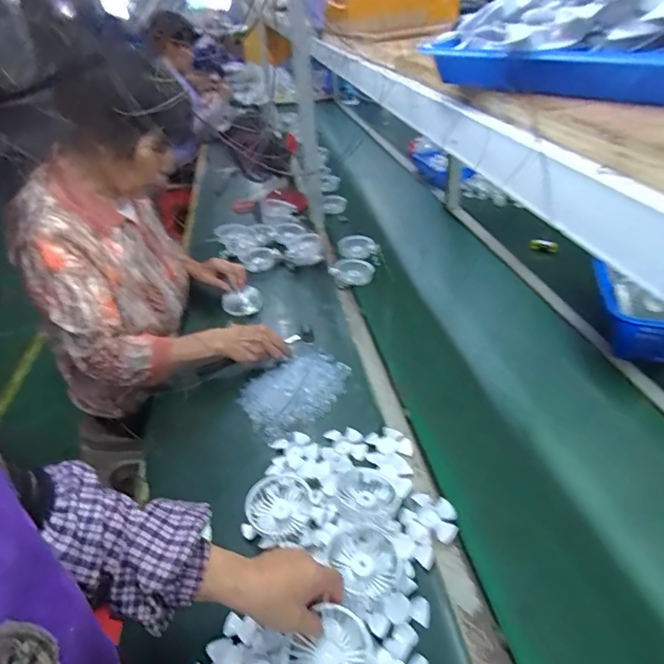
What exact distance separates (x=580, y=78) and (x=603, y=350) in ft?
2.583

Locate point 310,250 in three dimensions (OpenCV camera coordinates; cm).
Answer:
(-6.3, -24.3, 135.4)

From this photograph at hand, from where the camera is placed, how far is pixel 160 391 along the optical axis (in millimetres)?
926

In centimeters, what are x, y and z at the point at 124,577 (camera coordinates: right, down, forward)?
(-17.8, 21.1, 39.2)

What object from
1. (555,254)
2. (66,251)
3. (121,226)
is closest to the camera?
(66,251)

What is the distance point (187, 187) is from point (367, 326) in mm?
895

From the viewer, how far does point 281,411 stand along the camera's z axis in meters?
0.837

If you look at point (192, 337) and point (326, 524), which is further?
point (192, 337)

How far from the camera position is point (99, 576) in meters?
0.389

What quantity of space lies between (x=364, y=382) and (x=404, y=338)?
0.638ft

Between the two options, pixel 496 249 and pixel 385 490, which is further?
pixel 496 249

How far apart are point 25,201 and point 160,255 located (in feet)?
0.968

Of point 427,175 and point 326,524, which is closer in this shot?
point 326,524

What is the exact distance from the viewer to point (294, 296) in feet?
3.887

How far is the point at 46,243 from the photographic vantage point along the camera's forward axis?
0.811 meters

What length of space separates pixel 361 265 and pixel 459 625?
0.872m

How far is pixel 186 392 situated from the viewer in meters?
0.913

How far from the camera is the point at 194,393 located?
36.97 inches

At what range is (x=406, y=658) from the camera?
0.516 metres

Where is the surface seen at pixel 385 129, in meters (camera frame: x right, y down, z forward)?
(0.297, -1.136, 2.552)

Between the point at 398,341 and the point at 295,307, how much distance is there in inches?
11.02

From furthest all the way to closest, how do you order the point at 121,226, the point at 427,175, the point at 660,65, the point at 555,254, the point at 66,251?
the point at 427,175 → the point at 555,254 → the point at 121,226 → the point at 66,251 → the point at 660,65

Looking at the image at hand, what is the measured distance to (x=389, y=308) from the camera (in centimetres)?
116.1
